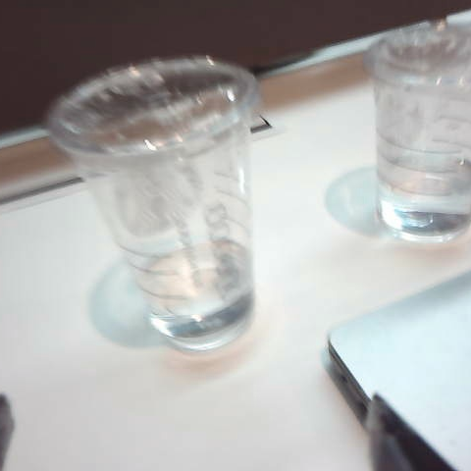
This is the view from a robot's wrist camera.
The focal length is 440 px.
Q: Please estimate the fingertips' distance from the cup at column 169, row 205. Reply in plain English.
A: From the end effector fingertips to the cup at column 169, row 205 it is 4.5in.
